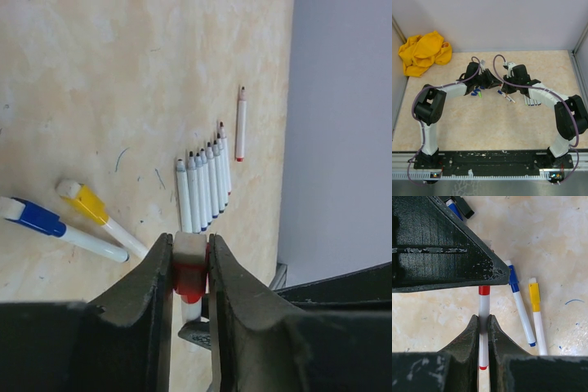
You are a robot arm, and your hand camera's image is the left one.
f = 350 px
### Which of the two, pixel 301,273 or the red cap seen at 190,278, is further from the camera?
Pixel 301,273

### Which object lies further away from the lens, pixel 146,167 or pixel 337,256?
Pixel 337,256

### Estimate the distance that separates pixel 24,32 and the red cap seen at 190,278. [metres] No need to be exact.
About 0.14 m

